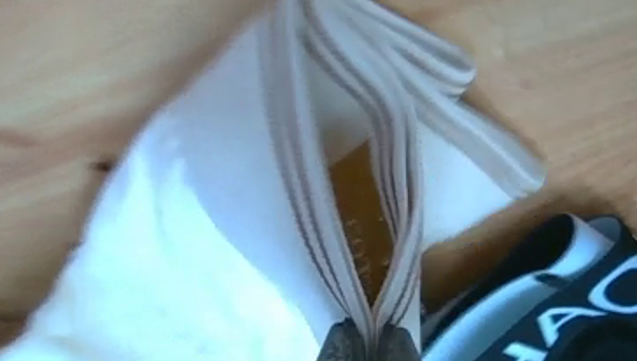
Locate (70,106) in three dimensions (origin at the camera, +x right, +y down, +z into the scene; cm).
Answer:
(-6.8, -2.0, 21.9)

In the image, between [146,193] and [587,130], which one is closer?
[587,130]

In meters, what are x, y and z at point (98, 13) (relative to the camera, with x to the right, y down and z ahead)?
(-0.054, -0.041, 0.197)

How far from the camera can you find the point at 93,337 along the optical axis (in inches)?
9.84

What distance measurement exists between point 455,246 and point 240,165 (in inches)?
2.71

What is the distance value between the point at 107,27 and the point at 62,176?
0.198 ft

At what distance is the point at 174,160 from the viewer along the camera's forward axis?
0.207m

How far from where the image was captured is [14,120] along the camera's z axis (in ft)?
0.748

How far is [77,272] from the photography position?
0.795 ft

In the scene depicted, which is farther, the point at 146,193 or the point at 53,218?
the point at 53,218

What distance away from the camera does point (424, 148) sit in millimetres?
190

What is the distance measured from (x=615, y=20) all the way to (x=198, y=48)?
0.328 feet

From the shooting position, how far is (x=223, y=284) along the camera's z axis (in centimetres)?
22.3

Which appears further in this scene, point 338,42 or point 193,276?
point 193,276

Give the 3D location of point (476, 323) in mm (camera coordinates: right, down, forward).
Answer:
(43, 39, 201)

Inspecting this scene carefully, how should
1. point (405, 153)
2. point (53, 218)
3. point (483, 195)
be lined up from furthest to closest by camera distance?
1. point (53, 218)
2. point (483, 195)
3. point (405, 153)

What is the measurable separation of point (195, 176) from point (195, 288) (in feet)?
0.134

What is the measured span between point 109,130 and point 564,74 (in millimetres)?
126

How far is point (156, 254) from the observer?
0.226 meters

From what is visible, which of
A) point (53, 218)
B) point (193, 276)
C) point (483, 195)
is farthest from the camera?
point (53, 218)

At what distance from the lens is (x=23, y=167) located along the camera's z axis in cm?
24.0

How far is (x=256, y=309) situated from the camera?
0.224 meters

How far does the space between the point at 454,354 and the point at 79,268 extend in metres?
0.120
